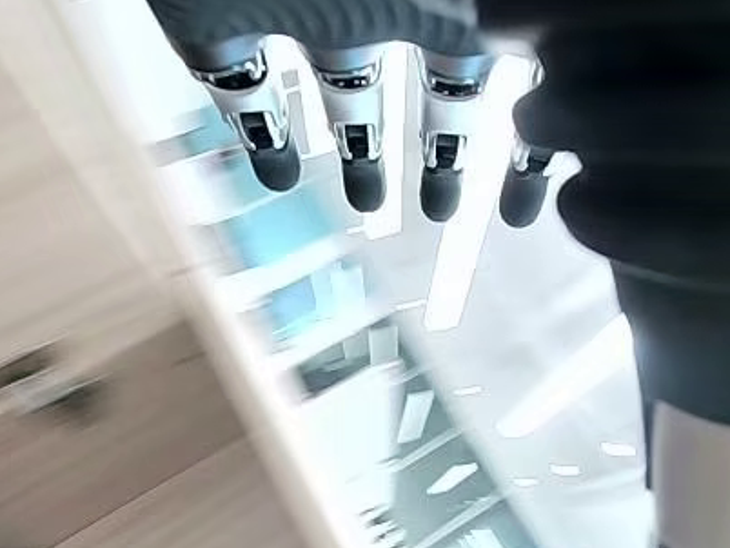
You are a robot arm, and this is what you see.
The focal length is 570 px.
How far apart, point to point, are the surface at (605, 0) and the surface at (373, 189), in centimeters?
13.4 centimetres.
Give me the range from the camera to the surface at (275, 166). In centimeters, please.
17.2 centimetres.
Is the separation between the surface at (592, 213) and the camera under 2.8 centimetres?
No.
